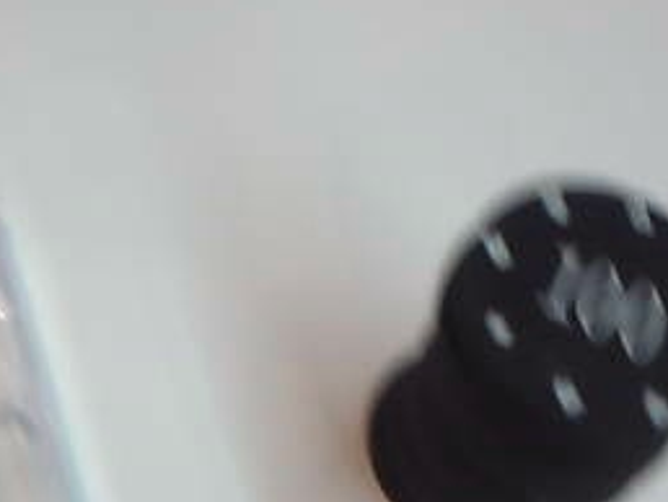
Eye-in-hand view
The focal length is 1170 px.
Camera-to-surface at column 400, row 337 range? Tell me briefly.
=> Looks like 22.3 centimetres.
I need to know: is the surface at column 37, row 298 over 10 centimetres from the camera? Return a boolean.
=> True
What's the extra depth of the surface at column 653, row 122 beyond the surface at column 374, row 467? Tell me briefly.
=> 5.0 centimetres.
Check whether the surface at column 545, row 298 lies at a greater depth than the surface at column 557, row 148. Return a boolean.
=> False
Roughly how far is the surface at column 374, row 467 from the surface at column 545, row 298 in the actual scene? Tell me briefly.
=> Roughly 5.6 centimetres.
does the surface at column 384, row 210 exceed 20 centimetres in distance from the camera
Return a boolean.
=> True
